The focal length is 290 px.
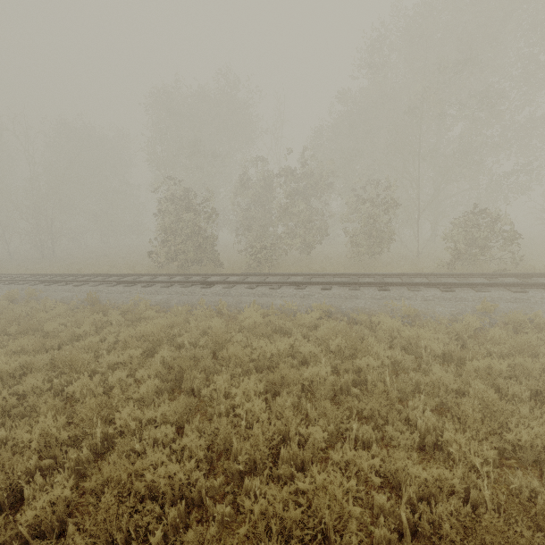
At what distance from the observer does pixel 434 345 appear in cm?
635

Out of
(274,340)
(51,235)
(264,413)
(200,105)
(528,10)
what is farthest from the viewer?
(51,235)

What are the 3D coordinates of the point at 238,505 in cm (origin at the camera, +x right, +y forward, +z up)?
(-43, 353, -289)

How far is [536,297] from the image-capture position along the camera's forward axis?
28.5 ft

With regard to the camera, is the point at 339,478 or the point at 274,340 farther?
the point at 274,340

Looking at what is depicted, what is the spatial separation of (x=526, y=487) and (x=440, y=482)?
38.1 inches

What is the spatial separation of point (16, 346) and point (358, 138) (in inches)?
992

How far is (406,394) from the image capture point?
216 inches

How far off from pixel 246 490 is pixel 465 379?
4.34 metres

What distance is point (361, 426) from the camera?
169 inches

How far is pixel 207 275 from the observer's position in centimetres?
1396

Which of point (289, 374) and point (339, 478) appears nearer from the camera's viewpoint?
point (339, 478)

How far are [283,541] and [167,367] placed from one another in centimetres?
474

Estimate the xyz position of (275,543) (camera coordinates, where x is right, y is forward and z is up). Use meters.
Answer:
(0.03, 2.69, -2.56)

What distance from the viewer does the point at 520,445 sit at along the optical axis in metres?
3.96

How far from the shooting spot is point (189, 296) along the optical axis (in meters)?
11.4

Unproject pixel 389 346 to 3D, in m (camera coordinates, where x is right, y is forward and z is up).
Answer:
(2.94, 7.20, -1.84)

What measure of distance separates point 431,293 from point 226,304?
6.93m

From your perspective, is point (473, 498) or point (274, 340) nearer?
point (473, 498)

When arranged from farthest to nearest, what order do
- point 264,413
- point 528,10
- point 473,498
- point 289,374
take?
1. point 528,10
2. point 289,374
3. point 264,413
4. point 473,498

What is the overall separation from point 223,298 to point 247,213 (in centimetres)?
1059

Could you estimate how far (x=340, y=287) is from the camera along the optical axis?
1086cm
